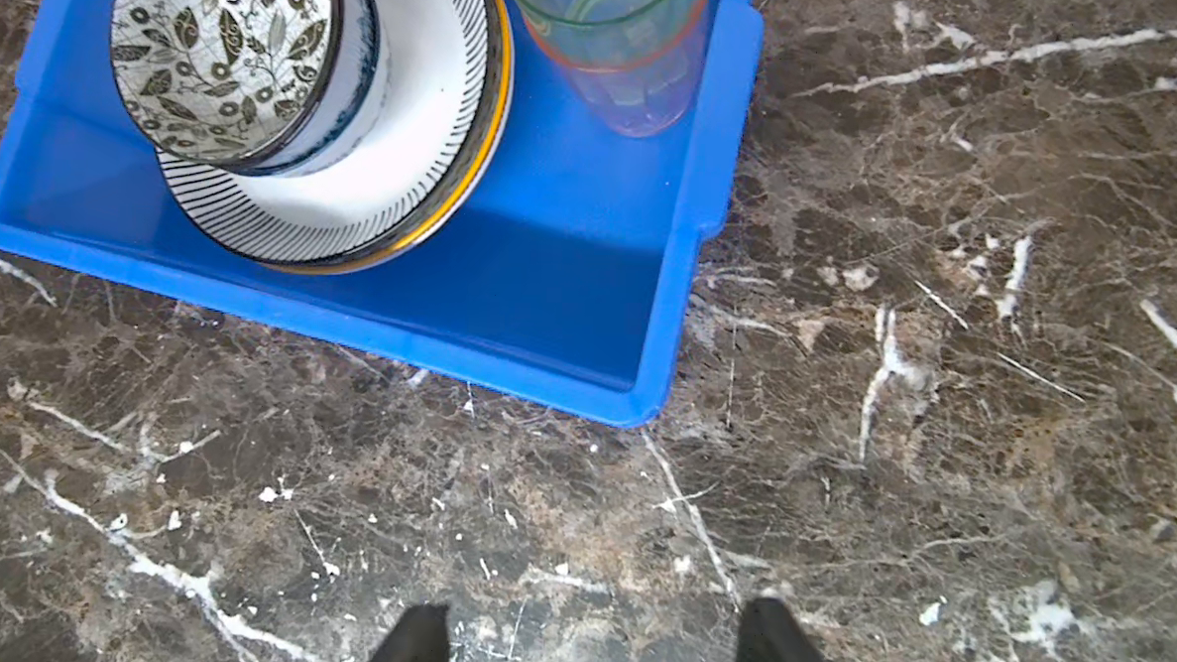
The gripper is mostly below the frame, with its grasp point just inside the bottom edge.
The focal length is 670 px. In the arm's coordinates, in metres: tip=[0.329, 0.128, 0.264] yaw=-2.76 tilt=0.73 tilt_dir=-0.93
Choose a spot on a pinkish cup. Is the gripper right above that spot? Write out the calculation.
Pinkish cup: pixel (636, 106)
Spot straight below the gripper: (700, 484)
Offset right in the picture ~ -0.020 m
Offset up in the picture ~ 0.165 m
Picture right, in the arm's axes = (cos(yaw), sin(yaw)) = (cos(-2.76), sin(-2.76)) = (-0.928, -0.372)
Picture up, in the arm's axes = (-sin(yaw), cos(yaw)) = (0.372, -0.928)
Move = offset right * picture right + offset up * picture up = -0.020 * (-0.928, -0.372) + 0.165 * (0.372, -0.928) = (0.080, -0.146) m
Target = tip + move = (0.329, 0.128) + (0.080, -0.146) = (0.409, -0.018) m
Length of the move = sqrt(0.080**2 + (-0.146)**2) = 0.166 m
Lined up (within 0.02 m)? 0.166 >= 0.02, so no
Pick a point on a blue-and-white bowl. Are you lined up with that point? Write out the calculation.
Blue-and-white bowl: pixel (358, 81)
Spot straight below the gripper: (700, 484)
Offset right in the picture ~ -0.143 m
Offset up in the picture ~ 0.173 m
Picture right, in the arm's axes = (cos(yaw), sin(yaw)) = (cos(-2.76), sin(-2.76)) = (-0.928, -0.372)
Picture up, in the arm's axes = (-sin(yaw), cos(yaw)) = (0.372, -0.928)
Move = offset right * picture right + offset up * picture up = -0.143 * (-0.928, -0.372) + 0.173 * (0.372, -0.928) = (0.197, -0.107) m
Target = tip + move = (0.329, 0.128) + (0.197, -0.107) = (0.526, 0.021) m
Length of the move = sqrt(0.197**2 + (-0.107)**2) = 0.224 m
Lined up (within 0.02 m)? 0.224 >= 0.02, so no
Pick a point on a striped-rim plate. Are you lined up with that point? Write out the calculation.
Striped-rim plate: pixel (427, 111)
Spot straight below the gripper: (700, 484)
Offset right in the picture ~ -0.139 m
Offset up in the picture ~ 0.185 m
Picture right, in the arm's axes = (cos(yaw), sin(yaw)) = (cos(-2.76), sin(-2.76)) = (-0.928, -0.372)
Picture up, in the arm's axes = (-sin(yaw), cos(yaw)) = (0.372, -0.928)
Move = offset right * picture right + offset up * picture up = -0.139 * (-0.928, -0.372) + 0.185 * (0.372, -0.928) = (0.198, -0.120) m
Target = tip + move = (0.329, 0.128) + (0.198, -0.120) = (0.527, 0.008) m
Length of the move = sqrt(0.198**2 + (-0.120)**2) = 0.232 m
Lined up (within 0.02 m)? 0.232 >= 0.02, so no
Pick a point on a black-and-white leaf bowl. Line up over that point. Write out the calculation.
Black-and-white leaf bowl: pixel (224, 22)
Spot straight below the gripper: (700, 484)
Offset right in the picture ~ -0.228 m
Offset up in the picture ~ 0.218 m
Picture right, in the arm's axes = (cos(yaw), sin(yaw)) = (cos(-2.76), sin(-2.76)) = (-0.928, -0.372)
Picture up, in the arm's axes = (-sin(yaw), cos(yaw)) = (0.372, -0.928)
Move = offset right * picture right + offset up * picture up = -0.228 * (-0.928, -0.372) + 0.218 * (0.372, -0.928) = (0.293, -0.117) m
Target = tip + move = (0.329, 0.128) + (0.293, -0.117) = (0.622, 0.011) m
Length of the move = sqrt(0.293**2 + (-0.117)**2) = 0.315 m
Lined up before moving (within 0.02 m)? 0.315 >= 0.02, so no
